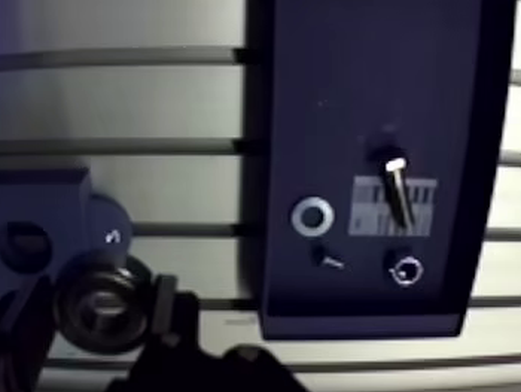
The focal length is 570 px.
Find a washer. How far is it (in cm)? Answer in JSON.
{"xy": [311, 201], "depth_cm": 31.0}
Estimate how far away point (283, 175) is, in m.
0.31
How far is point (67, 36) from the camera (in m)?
0.28
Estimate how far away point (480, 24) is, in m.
0.27
